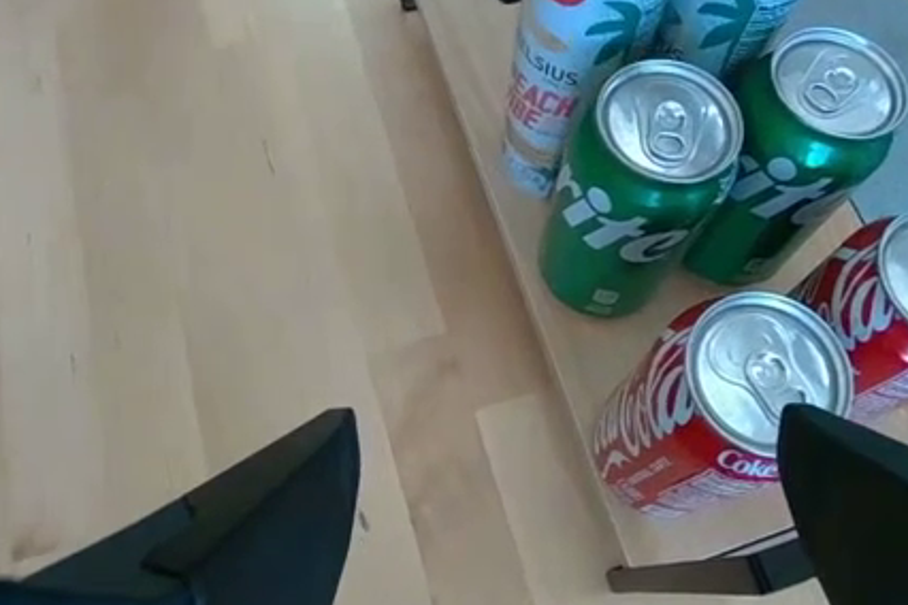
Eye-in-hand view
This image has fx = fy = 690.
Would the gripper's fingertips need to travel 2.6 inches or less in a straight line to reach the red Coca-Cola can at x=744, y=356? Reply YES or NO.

NO.

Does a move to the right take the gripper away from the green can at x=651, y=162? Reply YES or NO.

NO.

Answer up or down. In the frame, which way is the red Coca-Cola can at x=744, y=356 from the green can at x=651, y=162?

Down.

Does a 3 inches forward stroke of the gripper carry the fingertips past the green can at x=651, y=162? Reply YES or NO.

NO.

